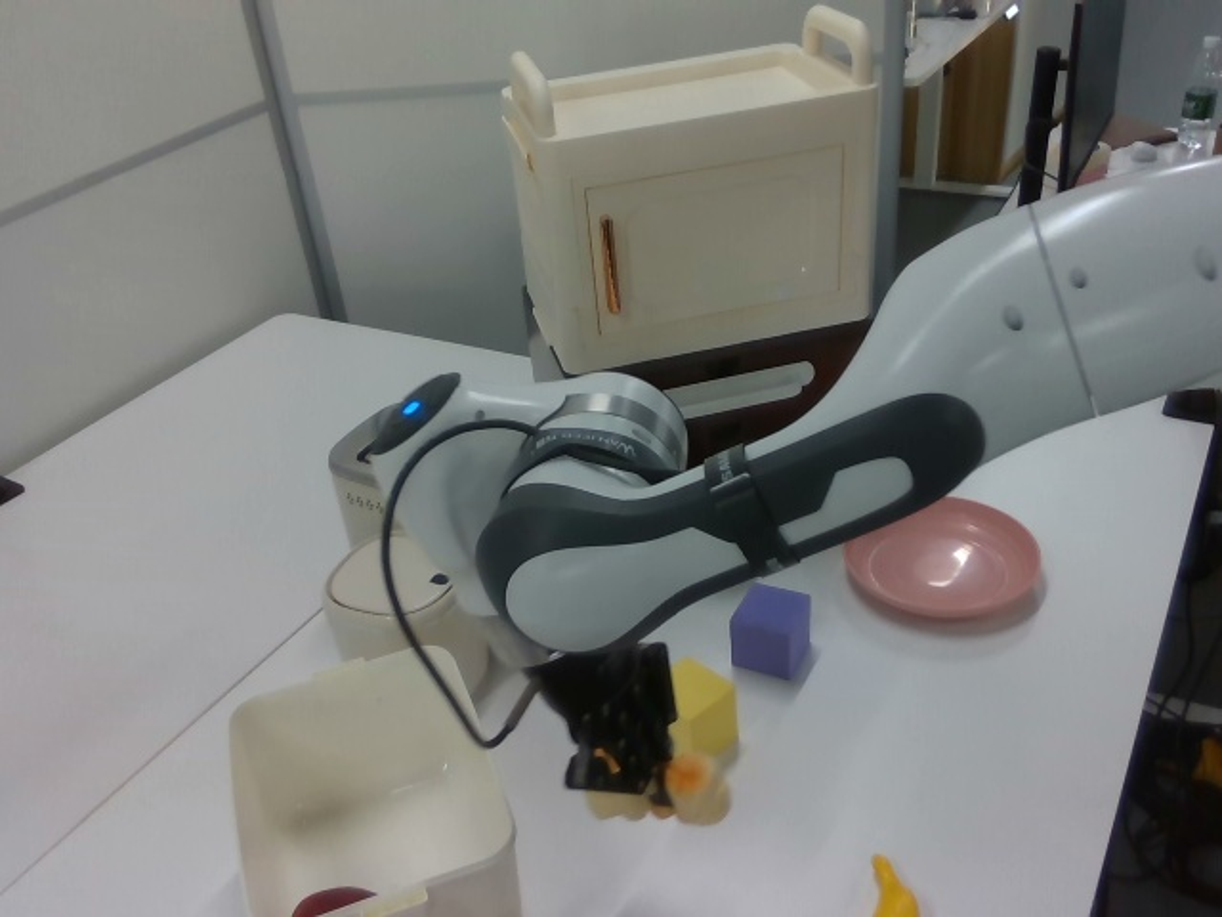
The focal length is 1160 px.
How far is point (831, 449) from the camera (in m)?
0.534
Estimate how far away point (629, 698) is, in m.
0.794
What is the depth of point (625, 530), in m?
0.558
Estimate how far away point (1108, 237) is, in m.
0.521
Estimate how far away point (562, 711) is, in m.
0.755
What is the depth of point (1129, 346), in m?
0.524
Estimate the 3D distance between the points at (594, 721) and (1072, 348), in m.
0.388
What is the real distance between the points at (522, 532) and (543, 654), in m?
0.169
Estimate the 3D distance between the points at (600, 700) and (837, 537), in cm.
24.9
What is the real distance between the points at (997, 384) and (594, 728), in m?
0.362
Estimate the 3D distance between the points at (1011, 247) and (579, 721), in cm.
40.0
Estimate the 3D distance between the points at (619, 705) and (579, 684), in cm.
5.9
